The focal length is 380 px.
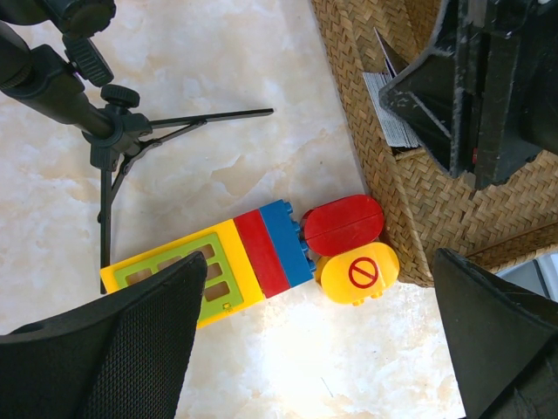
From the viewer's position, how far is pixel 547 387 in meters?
0.07

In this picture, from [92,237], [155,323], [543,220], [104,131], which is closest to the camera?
[155,323]

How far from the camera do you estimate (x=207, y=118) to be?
299 millimetres

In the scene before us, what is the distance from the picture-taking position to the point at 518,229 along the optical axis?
0.32 metres

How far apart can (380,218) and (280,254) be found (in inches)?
3.20

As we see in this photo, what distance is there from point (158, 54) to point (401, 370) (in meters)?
0.33

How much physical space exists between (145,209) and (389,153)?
18.9cm

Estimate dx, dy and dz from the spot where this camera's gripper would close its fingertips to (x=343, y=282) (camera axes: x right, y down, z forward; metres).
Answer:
(0.031, 0.035, 0.132)

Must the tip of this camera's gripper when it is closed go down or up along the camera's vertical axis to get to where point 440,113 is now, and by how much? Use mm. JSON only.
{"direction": "up", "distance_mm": 67}

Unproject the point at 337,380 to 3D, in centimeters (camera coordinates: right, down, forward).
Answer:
(4.9, 14.2, 30.9)

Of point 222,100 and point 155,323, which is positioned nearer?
point 155,323

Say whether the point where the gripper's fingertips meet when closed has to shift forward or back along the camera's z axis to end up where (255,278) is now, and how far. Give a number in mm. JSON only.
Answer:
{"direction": "forward", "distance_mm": 128}

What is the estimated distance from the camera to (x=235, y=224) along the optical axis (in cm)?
27.7

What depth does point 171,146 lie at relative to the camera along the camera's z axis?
0.31 meters

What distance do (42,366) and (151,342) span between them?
0.131 feet

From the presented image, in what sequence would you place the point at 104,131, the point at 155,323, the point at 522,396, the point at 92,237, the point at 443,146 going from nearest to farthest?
the point at 522,396 < the point at 155,323 < the point at 443,146 < the point at 104,131 < the point at 92,237

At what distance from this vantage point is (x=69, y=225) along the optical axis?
0.30m

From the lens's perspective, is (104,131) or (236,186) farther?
(236,186)

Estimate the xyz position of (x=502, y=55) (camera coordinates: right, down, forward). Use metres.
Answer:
(0.073, -0.050, 0.115)

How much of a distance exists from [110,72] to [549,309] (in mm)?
173

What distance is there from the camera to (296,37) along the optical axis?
31.6 cm

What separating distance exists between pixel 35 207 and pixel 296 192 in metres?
0.19

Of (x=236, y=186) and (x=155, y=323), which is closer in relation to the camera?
(x=155, y=323)

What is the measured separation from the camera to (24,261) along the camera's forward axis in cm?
29.5

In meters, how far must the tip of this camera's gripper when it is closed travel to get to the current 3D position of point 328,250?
0.13

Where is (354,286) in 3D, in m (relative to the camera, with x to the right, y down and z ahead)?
(0.057, 0.058, 0.281)

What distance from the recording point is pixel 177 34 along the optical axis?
1.015 feet
